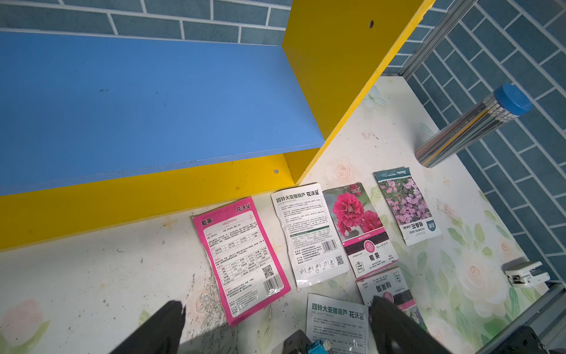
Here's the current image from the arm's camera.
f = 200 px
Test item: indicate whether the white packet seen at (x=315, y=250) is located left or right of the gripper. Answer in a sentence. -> To line up with the white packet seen at (x=315, y=250), the gripper must shift right.
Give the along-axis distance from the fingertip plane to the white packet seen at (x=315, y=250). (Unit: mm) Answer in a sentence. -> Moving straight along its axis, the tool tip reaches the level of the white packet seen at (x=315, y=250) after 223 mm.
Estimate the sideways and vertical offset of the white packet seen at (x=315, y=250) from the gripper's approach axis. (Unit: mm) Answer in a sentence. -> The sideways and vertical offset from the gripper's axis to the white packet seen at (x=315, y=250) is 73 mm to the right and 176 mm down.
